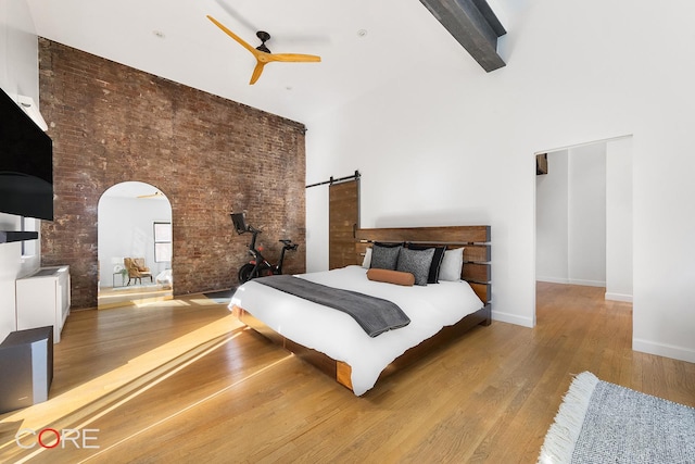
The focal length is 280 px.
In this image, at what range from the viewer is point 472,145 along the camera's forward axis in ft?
12.5

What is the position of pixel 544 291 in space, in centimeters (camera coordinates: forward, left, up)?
(525, -364, -110)

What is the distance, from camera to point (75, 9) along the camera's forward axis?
10.9ft

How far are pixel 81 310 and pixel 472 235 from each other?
5.57 metres

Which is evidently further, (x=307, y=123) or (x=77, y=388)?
(x=307, y=123)

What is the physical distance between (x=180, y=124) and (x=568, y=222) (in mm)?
7884

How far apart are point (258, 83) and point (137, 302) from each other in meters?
4.10

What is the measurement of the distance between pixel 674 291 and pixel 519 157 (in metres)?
1.87

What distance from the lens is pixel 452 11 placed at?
2662mm

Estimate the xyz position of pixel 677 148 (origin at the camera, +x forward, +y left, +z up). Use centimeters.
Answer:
(248, -288, 73)

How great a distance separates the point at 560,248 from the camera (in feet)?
20.2

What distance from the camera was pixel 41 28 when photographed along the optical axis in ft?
12.0

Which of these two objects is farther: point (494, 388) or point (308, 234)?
point (308, 234)

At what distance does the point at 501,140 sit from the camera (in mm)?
3559

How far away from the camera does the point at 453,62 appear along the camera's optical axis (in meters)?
3.97

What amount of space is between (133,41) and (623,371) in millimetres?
6519

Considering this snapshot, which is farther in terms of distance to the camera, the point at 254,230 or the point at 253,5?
the point at 254,230

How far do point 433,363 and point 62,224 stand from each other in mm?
5160

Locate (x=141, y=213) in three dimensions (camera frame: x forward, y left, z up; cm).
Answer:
(488, 353, 32)

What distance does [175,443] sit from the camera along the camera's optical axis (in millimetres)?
1531

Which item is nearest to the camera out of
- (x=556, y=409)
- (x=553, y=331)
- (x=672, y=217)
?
(x=556, y=409)

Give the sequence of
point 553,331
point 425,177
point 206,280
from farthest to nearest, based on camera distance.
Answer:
point 206,280
point 425,177
point 553,331

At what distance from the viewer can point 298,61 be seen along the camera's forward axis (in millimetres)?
3516
